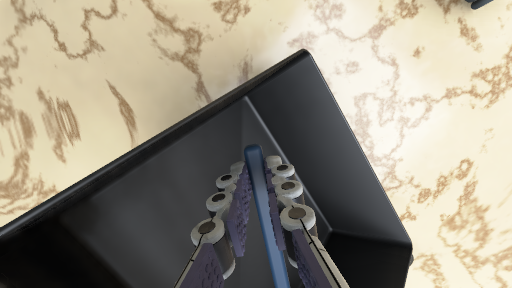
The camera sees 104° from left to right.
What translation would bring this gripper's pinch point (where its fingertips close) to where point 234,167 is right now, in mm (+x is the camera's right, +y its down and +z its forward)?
(-17, -10, 5)

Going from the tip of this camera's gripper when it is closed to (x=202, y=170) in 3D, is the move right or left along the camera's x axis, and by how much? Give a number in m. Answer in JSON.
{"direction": "left", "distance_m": 0.074}

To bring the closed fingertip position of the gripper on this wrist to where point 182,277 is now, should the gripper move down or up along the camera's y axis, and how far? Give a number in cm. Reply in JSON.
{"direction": "down", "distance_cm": 1.8}

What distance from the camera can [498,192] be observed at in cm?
36.1

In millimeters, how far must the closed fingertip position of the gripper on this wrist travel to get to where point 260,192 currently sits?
15

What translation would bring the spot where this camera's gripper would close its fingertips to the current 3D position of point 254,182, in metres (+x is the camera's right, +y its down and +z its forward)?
(-0.002, 0.002, 0.008)

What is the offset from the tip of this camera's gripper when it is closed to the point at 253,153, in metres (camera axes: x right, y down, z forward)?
(-0.003, -0.021, 0.002)

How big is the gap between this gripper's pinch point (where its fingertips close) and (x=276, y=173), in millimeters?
24

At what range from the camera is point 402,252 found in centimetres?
29.5

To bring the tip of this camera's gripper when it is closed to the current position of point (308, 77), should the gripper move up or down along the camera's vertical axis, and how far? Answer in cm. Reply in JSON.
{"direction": "up", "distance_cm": 10.9}

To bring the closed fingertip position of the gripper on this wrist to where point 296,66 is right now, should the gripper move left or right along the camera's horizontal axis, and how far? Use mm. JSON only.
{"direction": "right", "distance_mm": 49}

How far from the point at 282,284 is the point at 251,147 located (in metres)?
0.13

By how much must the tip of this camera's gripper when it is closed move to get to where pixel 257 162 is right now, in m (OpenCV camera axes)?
(0.000, -0.014, 0.004)

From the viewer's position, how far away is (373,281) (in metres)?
0.28

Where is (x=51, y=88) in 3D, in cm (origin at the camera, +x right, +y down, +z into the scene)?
(-37.1, -10.1, 36.9)

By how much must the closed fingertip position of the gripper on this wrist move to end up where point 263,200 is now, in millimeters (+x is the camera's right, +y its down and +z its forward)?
(5, 16, 13)

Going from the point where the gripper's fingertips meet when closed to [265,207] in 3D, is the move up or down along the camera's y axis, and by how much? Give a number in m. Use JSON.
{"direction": "down", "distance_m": 0.023}

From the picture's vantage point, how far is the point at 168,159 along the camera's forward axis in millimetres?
254
